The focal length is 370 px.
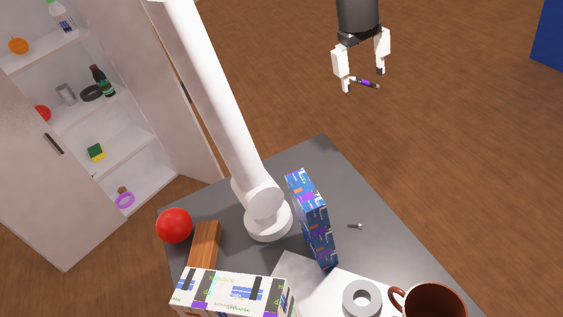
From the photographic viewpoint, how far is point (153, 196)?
193.1 centimetres

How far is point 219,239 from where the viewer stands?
0.863m

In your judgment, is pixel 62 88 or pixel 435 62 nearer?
pixel 62 88

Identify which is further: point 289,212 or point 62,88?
point 62,88

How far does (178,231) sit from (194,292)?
0.310m

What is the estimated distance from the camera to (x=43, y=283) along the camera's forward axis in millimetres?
1683

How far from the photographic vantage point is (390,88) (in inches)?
84.32

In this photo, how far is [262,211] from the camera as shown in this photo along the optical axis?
76.5 cm

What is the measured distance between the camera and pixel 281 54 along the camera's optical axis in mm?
2716

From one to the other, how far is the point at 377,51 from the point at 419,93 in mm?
1444

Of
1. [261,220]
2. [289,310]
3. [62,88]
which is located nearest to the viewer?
[289,310]

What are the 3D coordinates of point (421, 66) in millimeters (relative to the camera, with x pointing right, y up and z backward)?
(848, 557, -2231)

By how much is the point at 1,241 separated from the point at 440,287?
7.166ft

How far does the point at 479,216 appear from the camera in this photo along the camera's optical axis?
1443mm

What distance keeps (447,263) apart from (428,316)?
783 mm

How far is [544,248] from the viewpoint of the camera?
1.300 meters

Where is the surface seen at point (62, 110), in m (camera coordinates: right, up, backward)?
(-0.947, 0.206, -1.612)

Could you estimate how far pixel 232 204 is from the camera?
93.6cm

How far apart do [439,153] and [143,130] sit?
56.47 inches

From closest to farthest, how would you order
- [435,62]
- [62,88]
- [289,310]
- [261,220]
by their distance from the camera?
[289,310], [261,220], [62,88], [435,62]

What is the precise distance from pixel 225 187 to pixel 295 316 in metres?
0.467

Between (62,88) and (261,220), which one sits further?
(62,88)

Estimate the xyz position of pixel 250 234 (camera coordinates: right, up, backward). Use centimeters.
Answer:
(-6.9, -17.2, -83.8)
